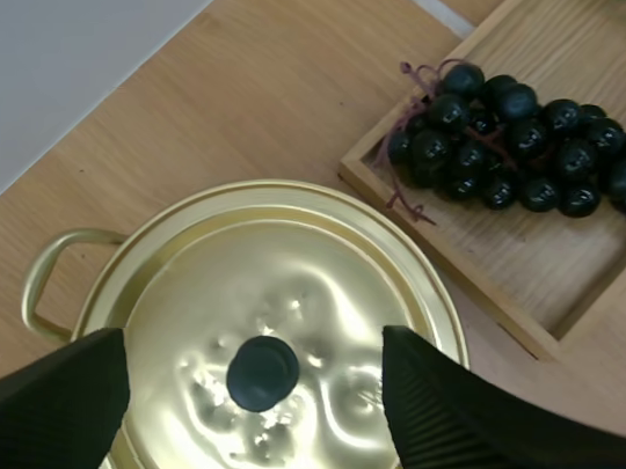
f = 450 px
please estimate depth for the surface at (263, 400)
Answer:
The depth is 0.162 meters.
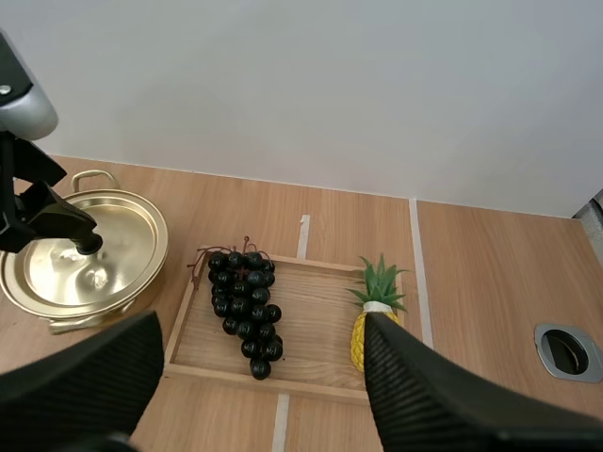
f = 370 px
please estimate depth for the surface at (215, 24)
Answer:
The depth is 0.386 meters.
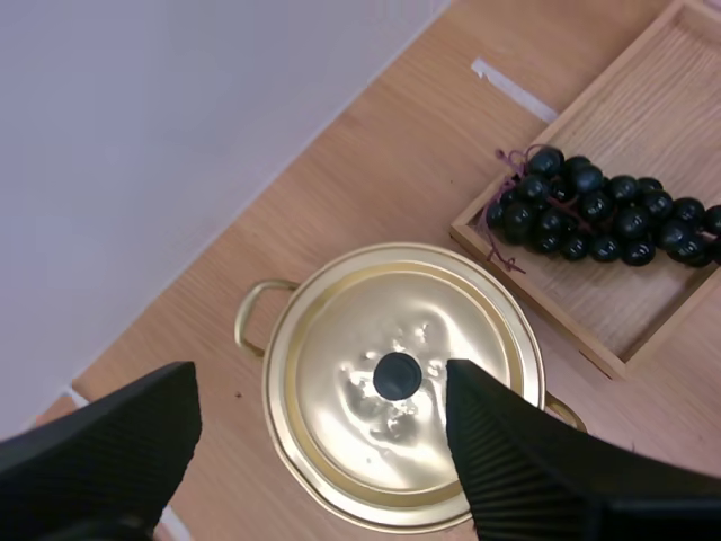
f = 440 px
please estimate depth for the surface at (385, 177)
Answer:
The depth is 0.371 meters.
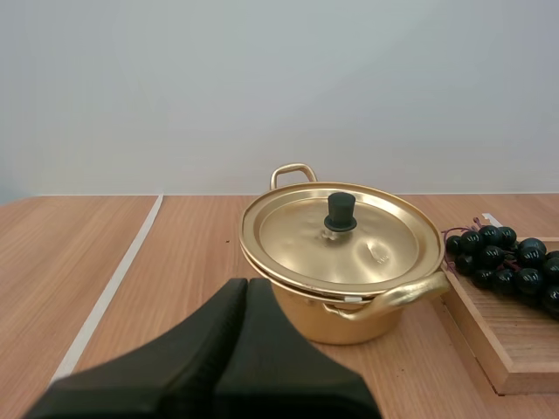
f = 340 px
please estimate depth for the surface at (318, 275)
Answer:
The depth is 0.241 meters.
